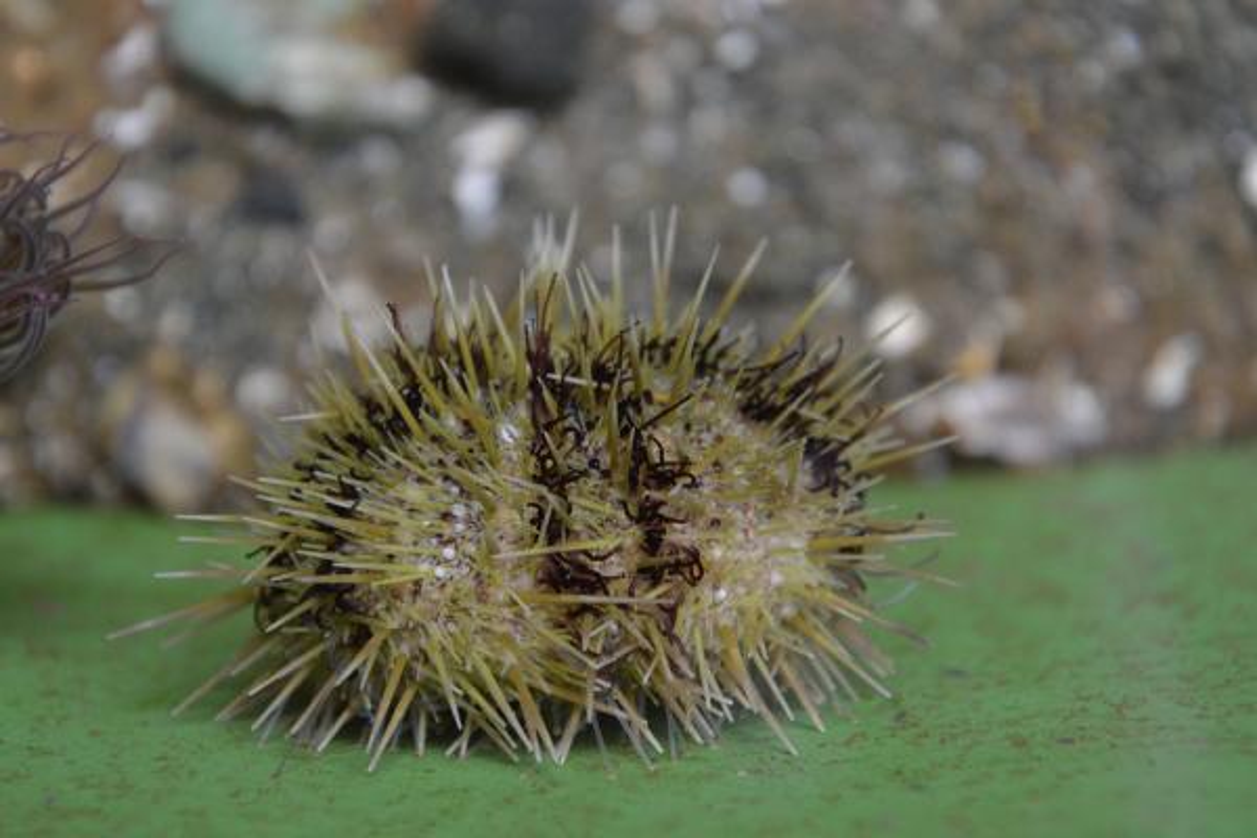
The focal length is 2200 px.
Measured in 3D, the distance from the urchin shell located at column 570, row 531 to pixel column 587, row 671 is 1.2 centimeters.
The camera depth at the urchin shell located at column 570, row 531 is 18.2 centimeters.
In camera coordinates, pixel column 587, row 671 has a depth of 18.1 centimeters.
Pixel column 558, row 671 appears at a camera distance of 18.2 centimeters.
The camera depth at pixel column 407, row 596 is 18.2 centimeters.
The distance from the camera to pixel column 663, row 549 is 18.2 centimeters.
